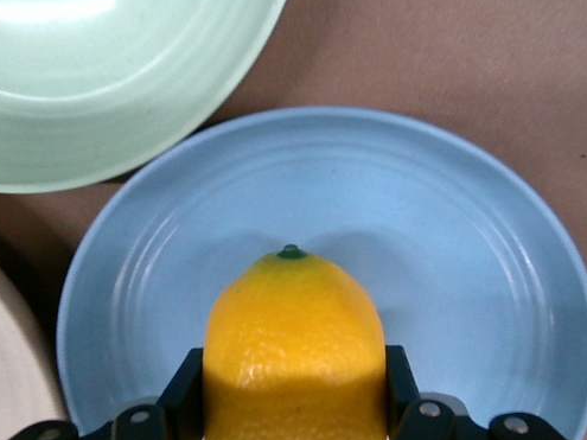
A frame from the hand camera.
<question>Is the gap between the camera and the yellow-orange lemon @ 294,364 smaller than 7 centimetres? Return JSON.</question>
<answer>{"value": false}</answer>
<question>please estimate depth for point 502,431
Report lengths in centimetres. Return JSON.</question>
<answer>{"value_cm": 10.3}</answer>
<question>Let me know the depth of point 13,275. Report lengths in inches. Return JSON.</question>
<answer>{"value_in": 7.9}</answer>
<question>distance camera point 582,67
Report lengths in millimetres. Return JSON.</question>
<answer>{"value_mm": 153}</answer>
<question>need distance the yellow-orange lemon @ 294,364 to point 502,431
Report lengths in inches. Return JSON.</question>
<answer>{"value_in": 2.1}</answer>
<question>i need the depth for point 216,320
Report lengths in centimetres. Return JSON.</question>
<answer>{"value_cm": 14.2}</answer>
